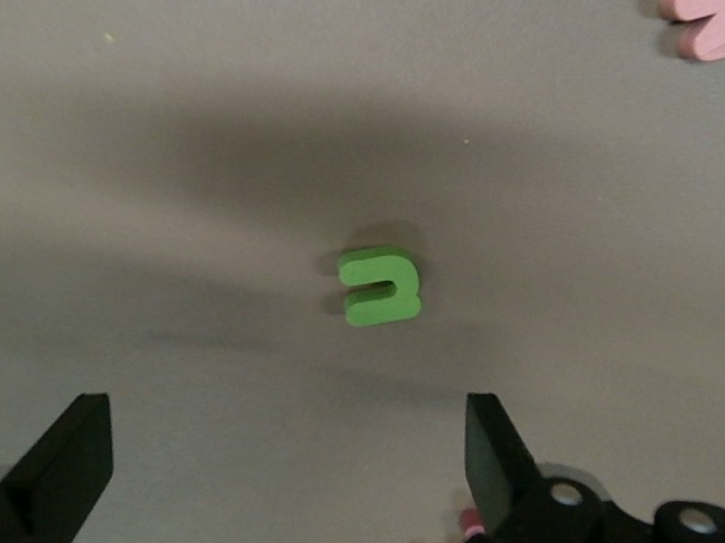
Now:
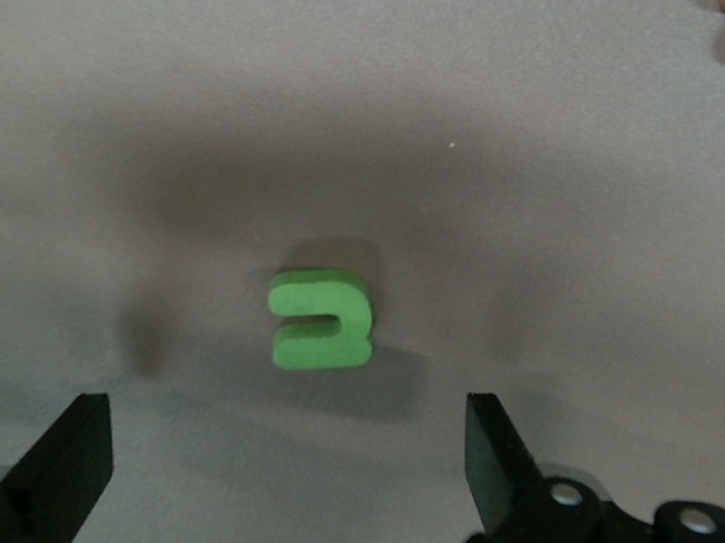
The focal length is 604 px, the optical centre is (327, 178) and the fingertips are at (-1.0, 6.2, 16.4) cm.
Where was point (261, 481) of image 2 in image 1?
[343, 417]
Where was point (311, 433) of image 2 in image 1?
[379, 374]
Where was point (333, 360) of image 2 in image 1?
[392, 315]
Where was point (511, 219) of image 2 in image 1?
[518, 194]
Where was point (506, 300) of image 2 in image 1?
[523, 260]
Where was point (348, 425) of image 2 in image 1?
[407, 366]
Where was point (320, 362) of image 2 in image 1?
[383, 317]
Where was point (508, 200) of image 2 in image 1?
[513, 179]
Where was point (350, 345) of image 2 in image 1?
[404, 302]
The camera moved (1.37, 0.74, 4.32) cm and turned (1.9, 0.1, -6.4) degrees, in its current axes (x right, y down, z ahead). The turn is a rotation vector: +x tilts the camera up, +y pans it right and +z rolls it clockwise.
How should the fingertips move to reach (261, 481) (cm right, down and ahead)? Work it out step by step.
Match in image 1: (343, 417)
Lens distortion: small
Without the rotation = (343, 417) rotated by (-1.9, -0.1, 6.4) degrees = (314, 441)
Shift in x = 314 - 261 = 53 px
Pixels from centre = 314 - 327 = -13 px
Depth = (focal length * move right - pixels from centre * move ahead) / shift = (604 * 1.37 - (-13) * 4.32) / 53 = (827.48 - (-56.16)) / 53 = 883.64 / 53 = 16.7 cm
Right of the camera = (x - centre x) * depth / focal length = (261 - 327) * 16.7 / 604 = -1.8 cm
Down from the camera = (y - centre y) * depth / focal length = (481 - 178) * 16.7 / 604 = 8.4 cm
From the fingertips = (right, down, depth) - fingertips = (-1.8, 8.4, 16.7) - (-1.0, 6.2, 16.4) = (-0.8, 2.2, 0.3) cm
Between the fingers? no
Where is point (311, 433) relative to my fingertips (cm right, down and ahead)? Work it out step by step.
Match in image 1: (379, 374)
Lens distortion: small
Without the rotation = (379, 374) rotated by (-1.9, -0.1, 6.4) degrees = (355, 401)
Shift in x = 355 - 311 = 44 px
Pixels from centre = 355 - 327 = 28 px
Depth = (focal length * move right - pixels from centre * move ahead) / shift = (604 * 1.37 - 28 * 4.32) / 44 = (827.48 - 120.96) / 44 = 706.52 / 44 = 16.1 cm
Right of the camera = (x - centre x) * depth / focal length = (311 - 327) * 16.1 / 604 = -0.4 cm
Down from the camera = (y - centre y) * depth / focal length = (433 - 178) * 16.1 / 604 = 6.8 cm
From the fingertips = (right, down, depth) - fingertips = (-0.4, 6.8, 16.1) - (-1.0, 6.2, 16.4) = (0.6, 0.6, -0.3) cm
Between the fingers? yes
